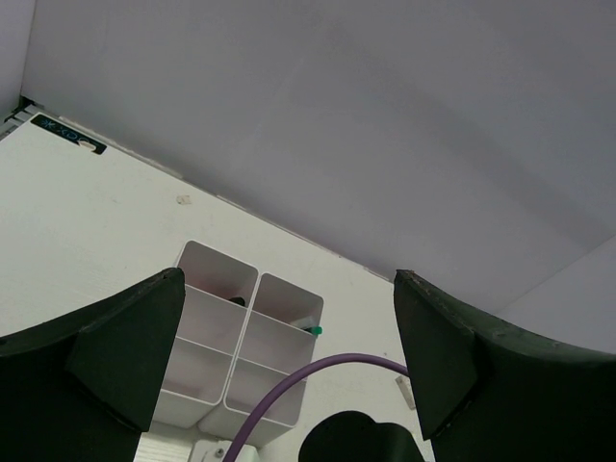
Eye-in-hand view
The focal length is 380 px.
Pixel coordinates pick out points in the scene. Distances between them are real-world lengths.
Question: Distance from the point at (x=491, y=447) to the point at (x=84, y=123)?
Answer: roughly 785 millimetres

Question: For this photo, is the point at (x=233, y=380) or the point at (x=491, y=447) closer to the camera?
Answer: the point at (x=491, y=447)

Question: Would you say the point at (x=399, y=295) sits under 300 millimetres away from the camera? (Y/N)
Answer: Y

Question: Looking at this photo, what's the depth of the point at (x=56, y=248)?
Answer: roughly 478 millimetres

Question: Depth estimate for the point at (x=84, y=123), please.
Answer: roughly 682 millimetres

Question: i need the depth for the point at (x=36, y=251)
Answer: roughly 460 millimetres

Question: From the viewpoint of this shot, is the point at (x=290, y=317) under 710 millimetres away? (Y/N)
Answer: Y

